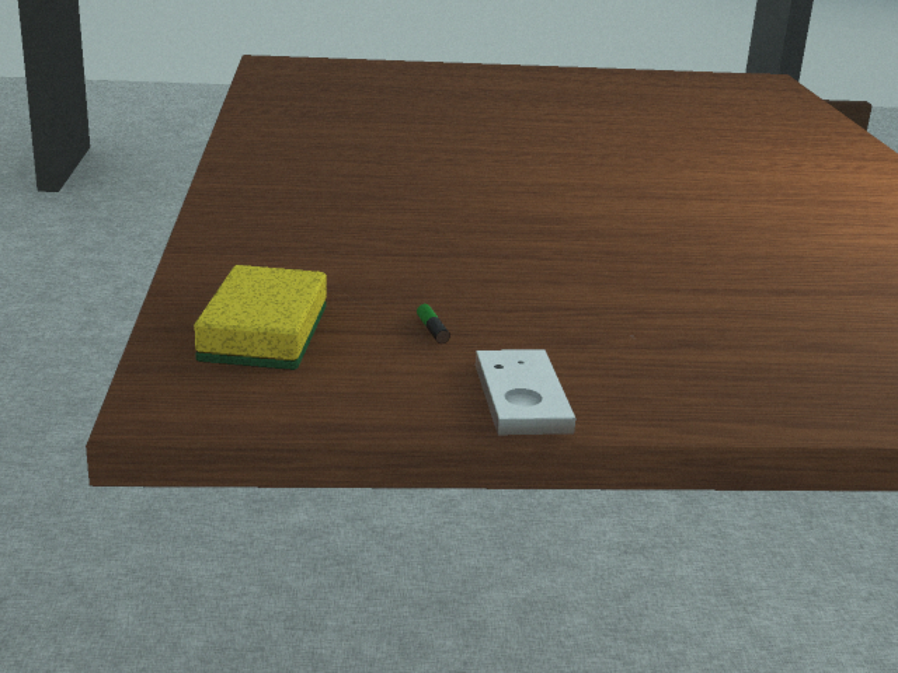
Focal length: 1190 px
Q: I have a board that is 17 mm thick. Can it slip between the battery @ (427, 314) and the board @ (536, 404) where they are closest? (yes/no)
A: Yes.
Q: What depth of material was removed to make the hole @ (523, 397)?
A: Around 4 mm.
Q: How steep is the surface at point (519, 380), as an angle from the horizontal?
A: Around 0°.
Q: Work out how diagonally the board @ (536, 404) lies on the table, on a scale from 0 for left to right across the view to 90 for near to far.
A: Around 83°.
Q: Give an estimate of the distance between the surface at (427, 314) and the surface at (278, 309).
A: Around 106 mm.
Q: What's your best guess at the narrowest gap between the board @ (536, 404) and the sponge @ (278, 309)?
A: Around 111 mm.
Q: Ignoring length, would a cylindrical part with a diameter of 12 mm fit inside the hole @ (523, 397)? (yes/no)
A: Yes.
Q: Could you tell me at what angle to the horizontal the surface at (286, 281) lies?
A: Around 0°.
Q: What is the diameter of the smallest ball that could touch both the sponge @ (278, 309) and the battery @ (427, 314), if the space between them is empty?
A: Around 65 mm.
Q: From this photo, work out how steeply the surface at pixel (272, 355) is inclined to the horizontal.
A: Around 87°.
